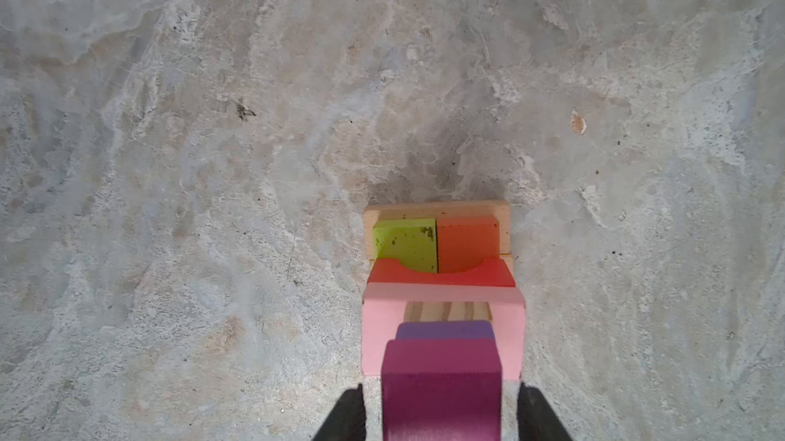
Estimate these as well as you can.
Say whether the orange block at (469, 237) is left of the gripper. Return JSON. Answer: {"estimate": false}
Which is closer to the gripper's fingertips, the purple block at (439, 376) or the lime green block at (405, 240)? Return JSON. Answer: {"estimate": "purple block"}
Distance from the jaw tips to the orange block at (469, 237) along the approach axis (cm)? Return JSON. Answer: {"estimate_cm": 9.0}
